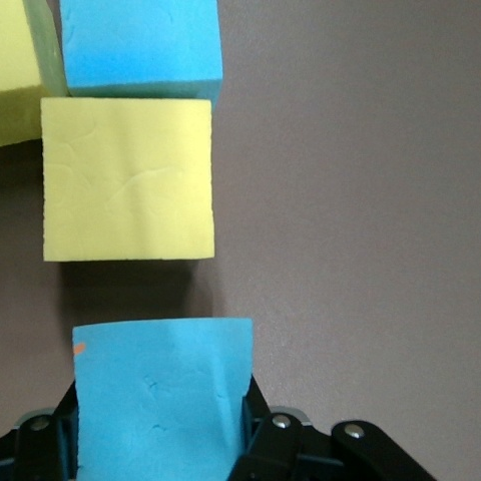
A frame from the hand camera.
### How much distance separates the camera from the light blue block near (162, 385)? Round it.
About 0.13 meters from the camera.

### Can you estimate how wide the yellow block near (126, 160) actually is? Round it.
The yellow block near (126, 160): about 0.06 meters.

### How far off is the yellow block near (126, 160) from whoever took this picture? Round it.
Roughly 0.14 meters.

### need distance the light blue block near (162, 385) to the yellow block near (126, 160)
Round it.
approx 0.08 meters

